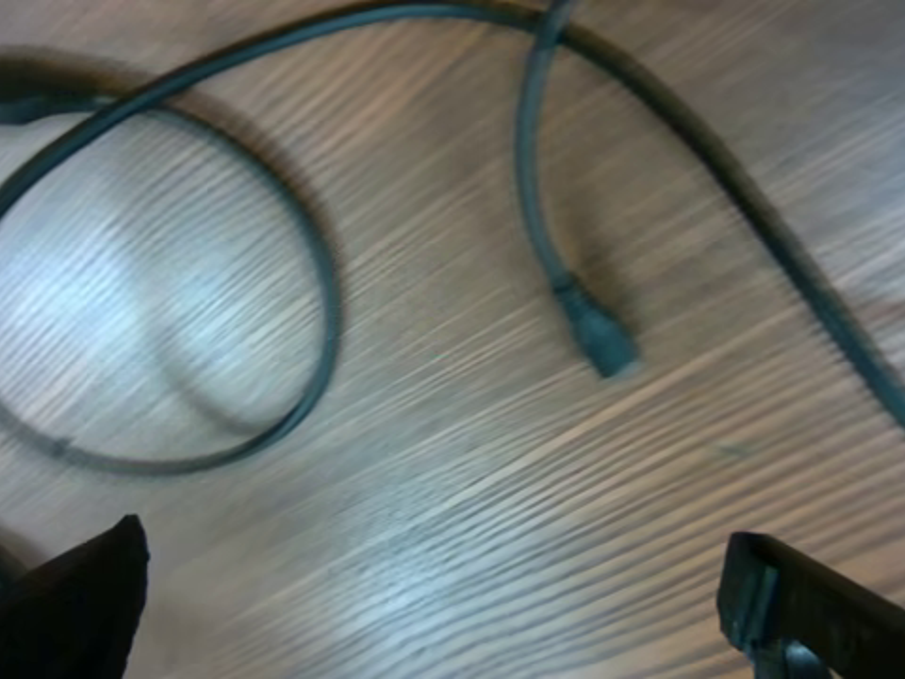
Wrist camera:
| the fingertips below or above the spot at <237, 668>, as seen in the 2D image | above |
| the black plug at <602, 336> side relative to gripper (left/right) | right |
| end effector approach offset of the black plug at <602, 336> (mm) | 113 |
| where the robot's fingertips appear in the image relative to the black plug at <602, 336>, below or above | below |
